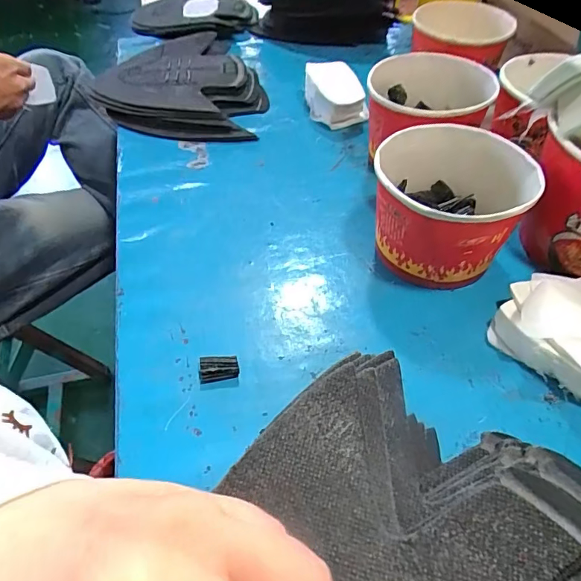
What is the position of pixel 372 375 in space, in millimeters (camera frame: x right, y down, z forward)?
(34, 35, 193)

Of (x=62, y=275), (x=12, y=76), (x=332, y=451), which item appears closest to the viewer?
(x=332, y=451)

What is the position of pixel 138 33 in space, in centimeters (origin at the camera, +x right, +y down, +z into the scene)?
(-22.9, -38.8, 69.9)

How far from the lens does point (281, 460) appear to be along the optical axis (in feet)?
0.548

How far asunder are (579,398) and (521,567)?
0.203 m

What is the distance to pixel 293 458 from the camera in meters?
0.168

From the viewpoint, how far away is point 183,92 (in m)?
0.539

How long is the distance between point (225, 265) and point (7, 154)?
1.768 feet

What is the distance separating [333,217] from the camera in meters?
0.432

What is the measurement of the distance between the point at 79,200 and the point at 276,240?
17.24 inches

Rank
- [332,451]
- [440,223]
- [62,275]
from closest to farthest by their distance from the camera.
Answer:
[332,451], [440,223], [62,275]

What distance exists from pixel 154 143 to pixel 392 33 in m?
0.458

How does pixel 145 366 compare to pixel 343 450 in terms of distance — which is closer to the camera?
pixel 343 450

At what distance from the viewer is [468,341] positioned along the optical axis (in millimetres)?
344

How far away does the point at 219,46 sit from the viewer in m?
0.664

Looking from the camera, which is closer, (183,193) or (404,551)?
(404,551)

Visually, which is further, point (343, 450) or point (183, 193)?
point (183, 193)

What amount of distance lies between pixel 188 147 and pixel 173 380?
0.934ft

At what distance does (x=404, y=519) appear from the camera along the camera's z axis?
16.5 cm

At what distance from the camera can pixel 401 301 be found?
1.204ft

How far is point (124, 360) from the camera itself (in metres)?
0.328

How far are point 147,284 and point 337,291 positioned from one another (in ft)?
0.499

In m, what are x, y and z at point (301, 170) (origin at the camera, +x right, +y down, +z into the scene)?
(0.011, -0.125, 0.480)
